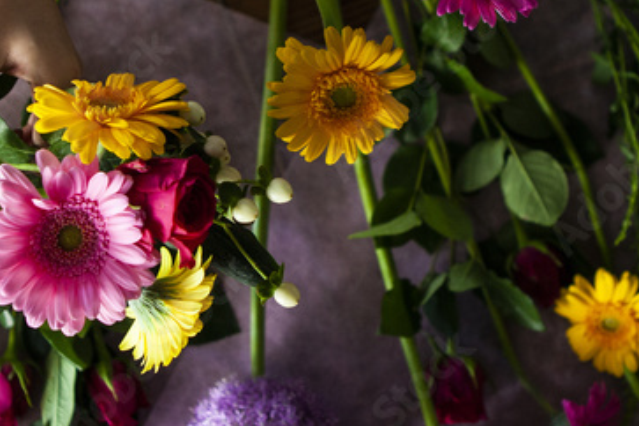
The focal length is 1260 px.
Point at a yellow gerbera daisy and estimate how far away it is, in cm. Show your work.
Position in the image: (111, 115)
Edge pixels: (32, 113), (183, 115)
Apparent span = √((183 − 32)² + (115 − 113)²) = 151 px
Real span ≈ 7.6 cm
Distance from the camera = focal length × real span ÷ apparent span = 1260 × 7.6 ÷ 151 = 63.4 cm
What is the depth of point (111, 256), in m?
0.608
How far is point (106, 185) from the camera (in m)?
0.601
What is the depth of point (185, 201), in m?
0.607
